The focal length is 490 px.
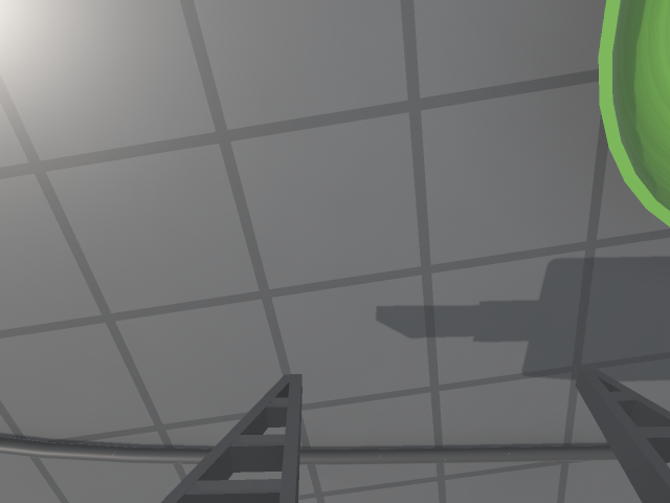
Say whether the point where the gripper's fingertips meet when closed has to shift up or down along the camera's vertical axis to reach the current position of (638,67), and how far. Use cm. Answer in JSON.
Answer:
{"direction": "up", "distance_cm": 8.5}

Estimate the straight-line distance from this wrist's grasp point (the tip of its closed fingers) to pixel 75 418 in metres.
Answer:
0.145

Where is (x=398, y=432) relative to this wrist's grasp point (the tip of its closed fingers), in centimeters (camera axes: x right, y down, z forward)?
(-0.4, 3.9, 6.4)

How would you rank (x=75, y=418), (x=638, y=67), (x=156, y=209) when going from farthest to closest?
(x=75, y=418) → (x=156, y=209) → (x=638, y=67)

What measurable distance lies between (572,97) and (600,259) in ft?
0.192

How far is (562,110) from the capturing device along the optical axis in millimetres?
143

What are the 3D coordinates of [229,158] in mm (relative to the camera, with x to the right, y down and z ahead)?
(-31, -27, 146)

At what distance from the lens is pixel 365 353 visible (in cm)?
18.4

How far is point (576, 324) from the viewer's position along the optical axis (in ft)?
0.596

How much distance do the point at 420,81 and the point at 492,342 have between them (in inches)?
3.94

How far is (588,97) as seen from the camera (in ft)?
0.464

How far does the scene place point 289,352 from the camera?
182 millimetres

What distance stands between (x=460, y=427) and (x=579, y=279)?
3.12 inches

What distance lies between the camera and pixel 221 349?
180 mm

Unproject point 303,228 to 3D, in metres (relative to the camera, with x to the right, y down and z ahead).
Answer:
(-0.010, -0.007, 0.158)

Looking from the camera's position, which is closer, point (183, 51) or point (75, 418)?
point (183, 51)

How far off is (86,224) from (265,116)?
67 mm

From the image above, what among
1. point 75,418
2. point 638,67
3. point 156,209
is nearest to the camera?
point 638,67

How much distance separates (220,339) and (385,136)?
0.303 ft

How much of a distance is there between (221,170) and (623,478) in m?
0.225

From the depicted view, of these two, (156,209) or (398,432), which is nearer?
(156,209)

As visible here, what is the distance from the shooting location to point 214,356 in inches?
7.16

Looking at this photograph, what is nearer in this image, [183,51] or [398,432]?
[183,51]

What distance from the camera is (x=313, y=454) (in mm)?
204

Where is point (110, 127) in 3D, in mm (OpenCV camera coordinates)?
(-64, -35, 140)

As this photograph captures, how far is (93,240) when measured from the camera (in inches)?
6.17
